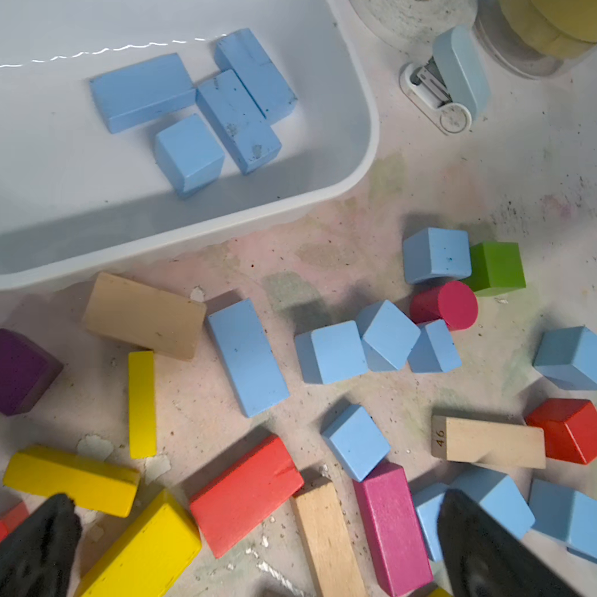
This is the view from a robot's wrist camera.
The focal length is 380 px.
| the red cylinder ahead of fingertips along the gripper's pointing direction (cm) | 15.0 |
| the brick located at (10, 374) horizontal side vs hand | left |
| the block located at (254, 374) distance (gripper tips) (cm) | 12.8 |
| the green cube horizontal side vs hand | right |
